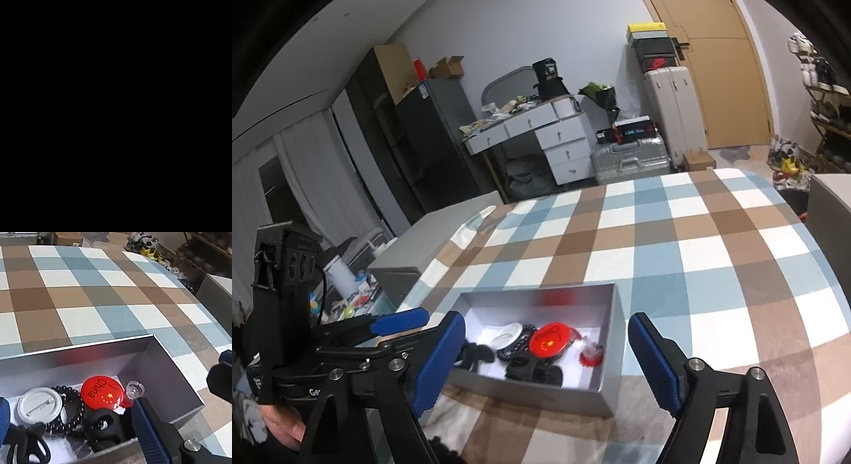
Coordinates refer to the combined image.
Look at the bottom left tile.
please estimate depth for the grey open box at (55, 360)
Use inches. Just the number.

7.8

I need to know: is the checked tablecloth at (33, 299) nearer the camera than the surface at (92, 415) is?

no

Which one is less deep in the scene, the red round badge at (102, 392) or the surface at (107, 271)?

red round badge at (102, 392)

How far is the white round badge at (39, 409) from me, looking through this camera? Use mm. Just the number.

193

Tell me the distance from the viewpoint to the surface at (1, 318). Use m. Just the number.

0.281

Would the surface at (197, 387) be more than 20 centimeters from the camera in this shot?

yes

